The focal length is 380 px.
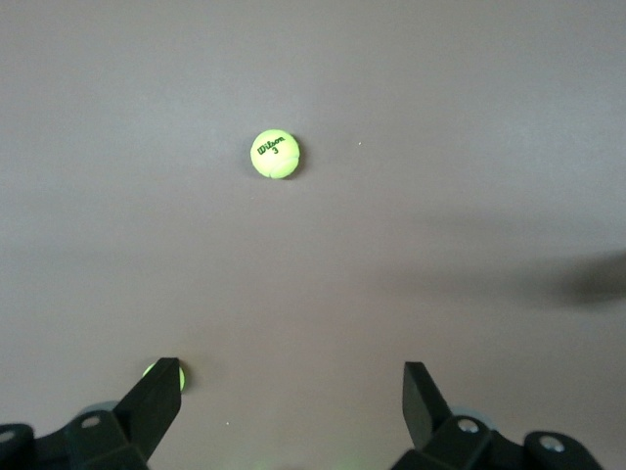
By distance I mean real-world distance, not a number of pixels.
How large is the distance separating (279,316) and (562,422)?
0.493m

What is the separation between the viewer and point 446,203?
56.5cm

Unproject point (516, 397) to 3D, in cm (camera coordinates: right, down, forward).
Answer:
(32.6, 25.6, 61.0)

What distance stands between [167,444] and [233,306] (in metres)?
0.301

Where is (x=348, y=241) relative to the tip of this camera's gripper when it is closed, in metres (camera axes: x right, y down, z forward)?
(0.061, -0.059, 0.423)

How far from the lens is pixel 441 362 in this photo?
61.1cm

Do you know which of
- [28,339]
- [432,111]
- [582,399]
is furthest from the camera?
[28,339]

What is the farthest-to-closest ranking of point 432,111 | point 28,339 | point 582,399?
point 28,339 → point 582,399 → point 432,111

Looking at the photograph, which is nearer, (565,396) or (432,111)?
(432,111)

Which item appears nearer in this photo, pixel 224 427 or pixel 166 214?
pixel 166 214

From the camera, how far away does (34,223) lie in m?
0.628

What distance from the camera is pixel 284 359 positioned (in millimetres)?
633

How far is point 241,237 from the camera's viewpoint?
601mm

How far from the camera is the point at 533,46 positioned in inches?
20.36

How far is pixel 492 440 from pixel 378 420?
59.8 cm

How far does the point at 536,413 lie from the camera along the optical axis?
612 millimetres

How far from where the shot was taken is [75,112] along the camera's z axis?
1.929 ft

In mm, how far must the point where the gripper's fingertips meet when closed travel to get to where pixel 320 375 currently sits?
497

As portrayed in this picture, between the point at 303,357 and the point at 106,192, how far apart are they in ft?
1.375

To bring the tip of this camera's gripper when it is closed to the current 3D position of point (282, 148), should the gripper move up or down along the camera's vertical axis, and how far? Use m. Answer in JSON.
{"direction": "up", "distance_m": 0.186}

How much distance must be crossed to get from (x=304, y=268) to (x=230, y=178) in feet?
0.596

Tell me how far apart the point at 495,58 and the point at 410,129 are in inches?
5.85

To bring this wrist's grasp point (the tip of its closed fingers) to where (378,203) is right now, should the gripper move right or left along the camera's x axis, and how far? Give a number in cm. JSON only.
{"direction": "right", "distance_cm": 10.4}

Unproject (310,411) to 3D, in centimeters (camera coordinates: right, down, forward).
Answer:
(-0.9, 29.5, 64.7)

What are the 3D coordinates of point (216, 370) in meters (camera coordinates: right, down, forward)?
(-0.171, 0.225, 0.648)

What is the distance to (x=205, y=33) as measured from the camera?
550mm

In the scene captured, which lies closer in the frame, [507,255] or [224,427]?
[507,255]
